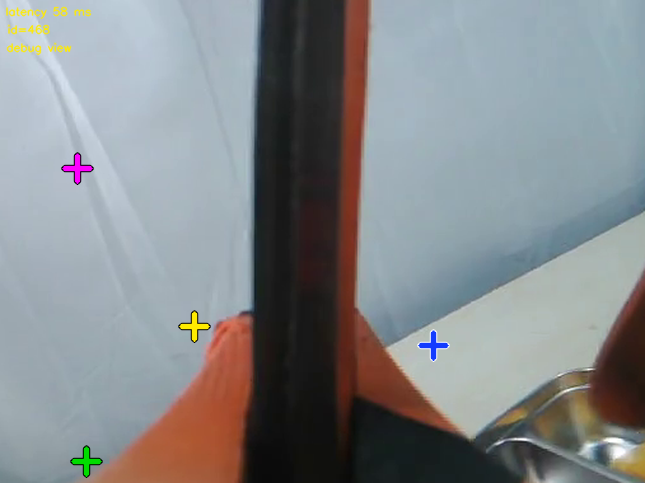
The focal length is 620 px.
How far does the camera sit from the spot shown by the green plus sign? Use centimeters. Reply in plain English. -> The photo places the spot shown by the green plus sign at a depth of 76.0 cm.
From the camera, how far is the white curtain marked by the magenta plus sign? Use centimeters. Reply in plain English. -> Looking through the camera, the white curtain marked by the magenta plus sign is about 70.2 cm away.
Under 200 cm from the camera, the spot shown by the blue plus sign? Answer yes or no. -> yes
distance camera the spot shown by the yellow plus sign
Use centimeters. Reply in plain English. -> Relative to the camera, the spot shown by the yellow plus sign sits at a depth of 78.8 cm.
